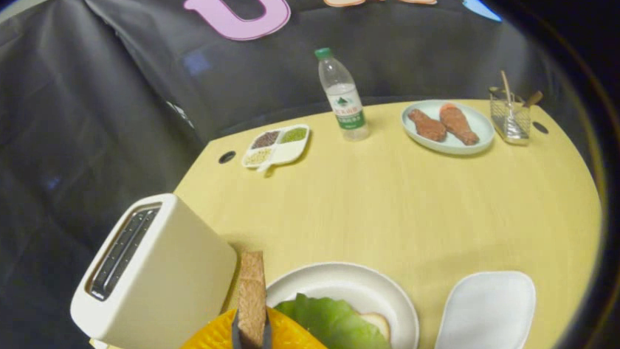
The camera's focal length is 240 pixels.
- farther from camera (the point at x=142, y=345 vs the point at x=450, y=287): The point at x=450, y=287
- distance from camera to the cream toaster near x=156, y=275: 18.4 centimeters
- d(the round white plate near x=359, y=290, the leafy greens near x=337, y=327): 6.2 centimeters
